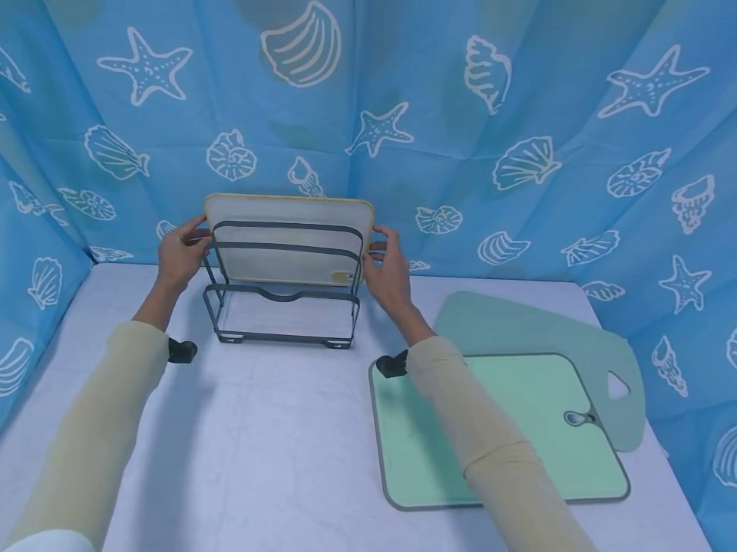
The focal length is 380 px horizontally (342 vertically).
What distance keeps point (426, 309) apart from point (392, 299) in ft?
0.686

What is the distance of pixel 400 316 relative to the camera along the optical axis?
1.734ft

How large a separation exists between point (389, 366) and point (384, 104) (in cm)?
38.4

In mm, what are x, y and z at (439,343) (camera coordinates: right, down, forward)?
(86, 93, 483)

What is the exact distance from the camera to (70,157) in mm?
524

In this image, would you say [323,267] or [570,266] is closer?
[323,267]

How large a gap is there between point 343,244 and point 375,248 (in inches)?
2.15

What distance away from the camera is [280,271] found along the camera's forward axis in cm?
66.8

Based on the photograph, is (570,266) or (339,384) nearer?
(339,384)

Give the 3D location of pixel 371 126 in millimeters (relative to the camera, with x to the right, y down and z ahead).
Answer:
(2, -226, 525)

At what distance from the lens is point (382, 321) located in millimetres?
715

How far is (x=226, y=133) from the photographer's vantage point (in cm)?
51.5

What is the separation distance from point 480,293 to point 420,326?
30.0 cm

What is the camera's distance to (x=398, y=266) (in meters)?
0.576

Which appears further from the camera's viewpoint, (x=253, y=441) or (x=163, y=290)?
(x=253, y=441)

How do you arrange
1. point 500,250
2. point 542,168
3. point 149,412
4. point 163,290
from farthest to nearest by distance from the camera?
point 500,250
point 542,168
point 149,412
point 163,290

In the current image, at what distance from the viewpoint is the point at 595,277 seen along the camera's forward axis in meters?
0.854

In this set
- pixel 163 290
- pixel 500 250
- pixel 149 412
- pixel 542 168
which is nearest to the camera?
pixel 163 290

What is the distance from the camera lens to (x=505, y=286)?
809 mm

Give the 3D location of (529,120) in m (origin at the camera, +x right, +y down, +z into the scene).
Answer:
(0.210, -0.228, 0.538)

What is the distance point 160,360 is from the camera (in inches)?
16.46

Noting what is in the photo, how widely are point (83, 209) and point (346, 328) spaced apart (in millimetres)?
522

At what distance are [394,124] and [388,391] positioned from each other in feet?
1.468
